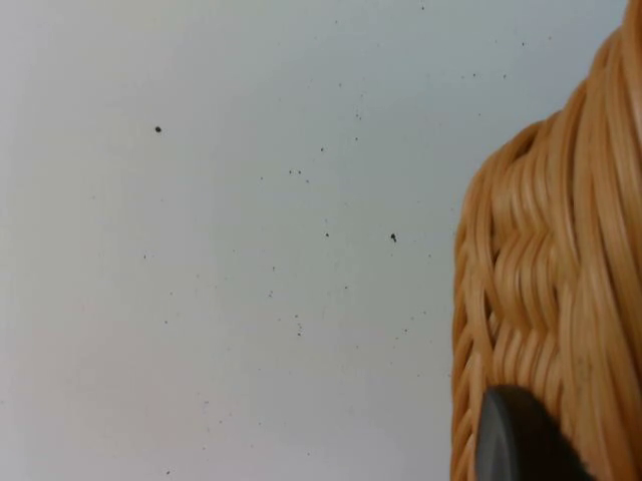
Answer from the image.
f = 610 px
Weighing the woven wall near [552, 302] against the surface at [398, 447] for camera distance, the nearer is the woven wall near [552, 302].
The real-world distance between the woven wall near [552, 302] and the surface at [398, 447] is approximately 188 millimetres.
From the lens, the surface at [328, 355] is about 270 millimetres away.
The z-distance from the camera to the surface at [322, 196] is 272 millimetres.
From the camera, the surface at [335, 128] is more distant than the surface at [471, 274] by 145 millimetres.
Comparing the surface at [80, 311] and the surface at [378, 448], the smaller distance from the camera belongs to the surface at [80, 311].
